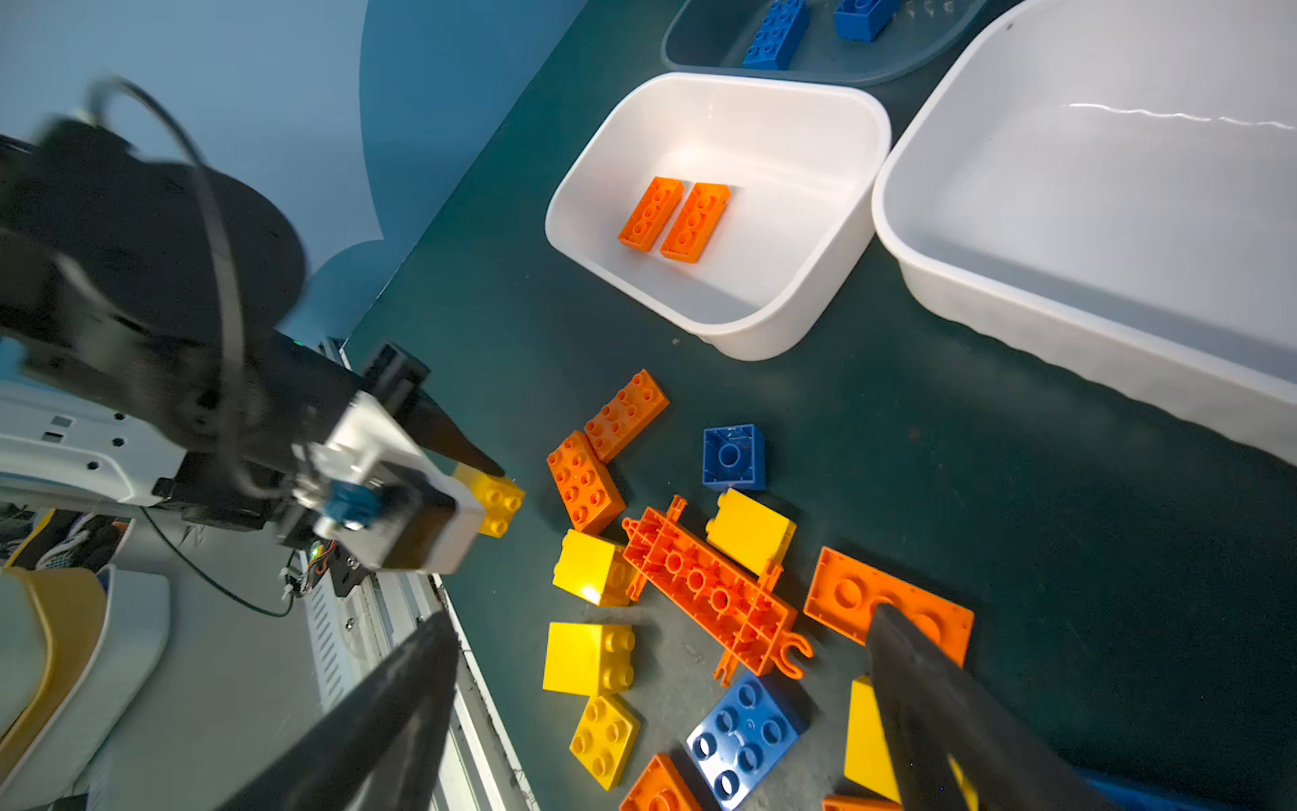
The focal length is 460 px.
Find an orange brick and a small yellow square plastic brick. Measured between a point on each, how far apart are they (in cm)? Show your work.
Orange brick: pixel (592, 499), depth: about 30.5 cm
Small yellow square plastic brick: pixel (588, 651), depth: about 25.3 cm
Offset in the image plane: about 6.6 cm
Depth offset = 30.5 - 25.3 = 5.2 cm
Total distance = sqrt(offset in the image plane^2 + depth offset^2) = sqrt(6.6^2 + 5.2^2) = 8.4 cm
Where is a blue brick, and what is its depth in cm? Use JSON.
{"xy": [731, 446], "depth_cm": 26.6}
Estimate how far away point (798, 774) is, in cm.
21.0
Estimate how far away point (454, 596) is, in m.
0.362
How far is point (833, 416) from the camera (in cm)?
26.3
